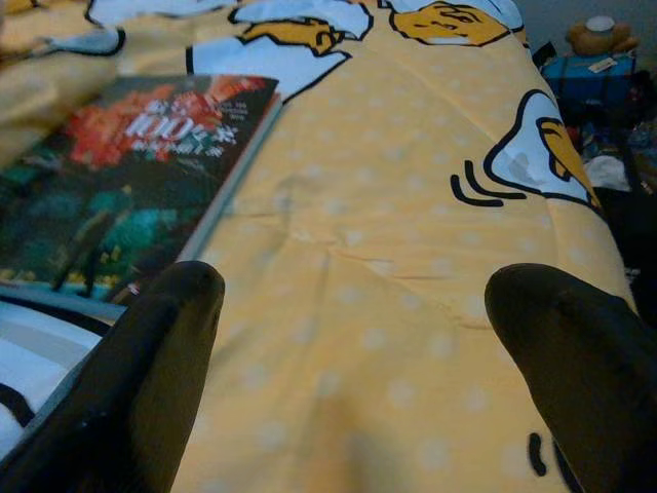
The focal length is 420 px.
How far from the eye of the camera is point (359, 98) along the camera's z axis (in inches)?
12.72

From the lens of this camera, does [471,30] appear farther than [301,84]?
Yes

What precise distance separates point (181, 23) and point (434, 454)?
1.534ft

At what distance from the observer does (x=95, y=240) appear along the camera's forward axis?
8.41 inches

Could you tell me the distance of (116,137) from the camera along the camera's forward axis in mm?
277

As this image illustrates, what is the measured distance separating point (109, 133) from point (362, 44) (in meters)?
0.246

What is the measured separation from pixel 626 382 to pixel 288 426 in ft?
0.429

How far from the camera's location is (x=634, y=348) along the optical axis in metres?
0.063

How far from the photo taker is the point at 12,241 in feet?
0.708

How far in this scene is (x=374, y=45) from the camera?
397 millimetres

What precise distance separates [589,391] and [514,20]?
0.608 metres

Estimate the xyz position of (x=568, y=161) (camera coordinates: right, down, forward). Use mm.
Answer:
(180, -60, 308)

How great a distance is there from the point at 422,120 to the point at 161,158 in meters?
0.183

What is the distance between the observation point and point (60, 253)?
209mm

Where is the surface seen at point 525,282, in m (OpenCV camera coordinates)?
(0.042, 0.009, 0.087)

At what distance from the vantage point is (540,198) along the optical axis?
0.257 meters

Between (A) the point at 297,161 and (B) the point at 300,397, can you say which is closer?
(B) the point at 300,397

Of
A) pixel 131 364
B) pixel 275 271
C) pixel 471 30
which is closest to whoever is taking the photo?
pixel 131 364

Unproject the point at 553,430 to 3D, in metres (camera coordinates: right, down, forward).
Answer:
(0.045, 0.037, 0.081)

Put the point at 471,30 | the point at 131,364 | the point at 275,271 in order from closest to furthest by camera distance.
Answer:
1. the point at 131,364
2. the point at 275,271
3. the point at 471,30

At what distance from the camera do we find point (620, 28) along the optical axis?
3.161 feet

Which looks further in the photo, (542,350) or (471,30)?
(471,30)

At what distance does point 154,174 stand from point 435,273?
0.173 meters
